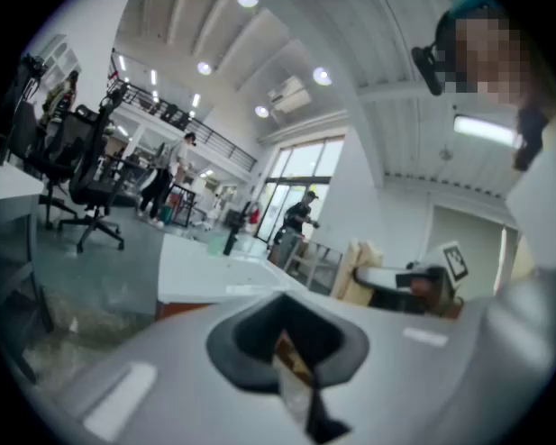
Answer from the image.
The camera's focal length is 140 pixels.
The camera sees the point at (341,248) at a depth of 2.7 metres.
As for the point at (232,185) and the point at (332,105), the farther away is the point at (232,185).
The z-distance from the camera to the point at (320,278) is 2.7 metres.
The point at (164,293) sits 0.2 metres from the camera.
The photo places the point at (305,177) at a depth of 4.4 metres.
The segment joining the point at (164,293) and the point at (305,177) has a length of 4.7 metres.
